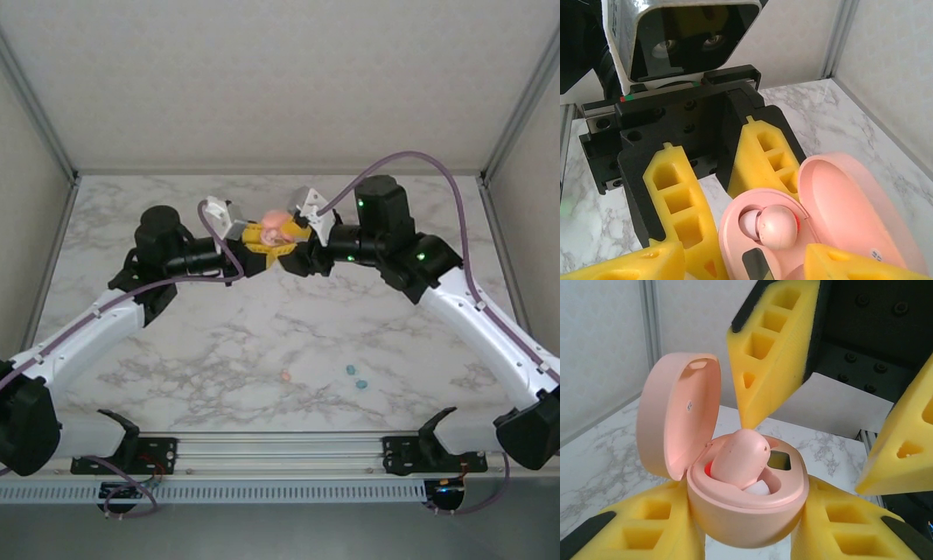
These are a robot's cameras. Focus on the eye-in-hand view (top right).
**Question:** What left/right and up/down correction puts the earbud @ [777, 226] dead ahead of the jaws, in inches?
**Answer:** Right: 0.5 inches; up: 0.1 inches

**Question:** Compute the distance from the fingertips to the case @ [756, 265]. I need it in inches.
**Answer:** 0.4 inches

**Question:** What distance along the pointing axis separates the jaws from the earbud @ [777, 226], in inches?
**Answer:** 0.4 inches

